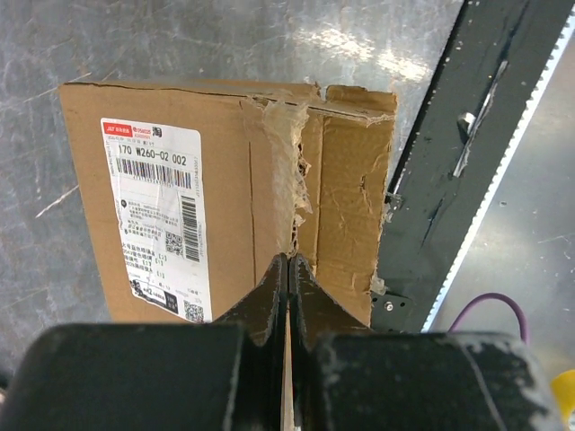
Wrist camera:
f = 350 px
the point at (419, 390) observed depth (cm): 3
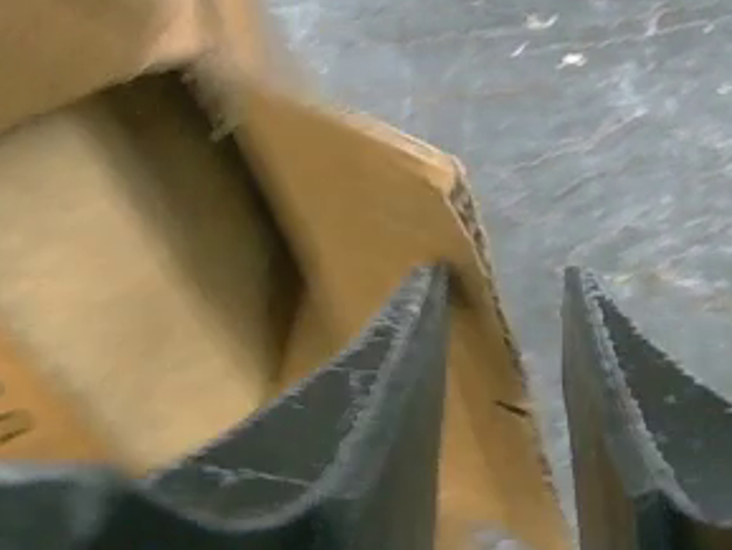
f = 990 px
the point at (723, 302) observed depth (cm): 35
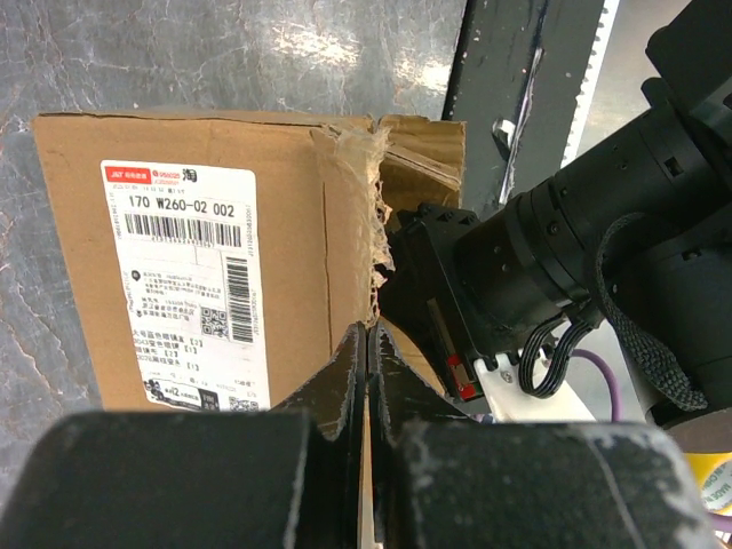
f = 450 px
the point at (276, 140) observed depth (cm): 17
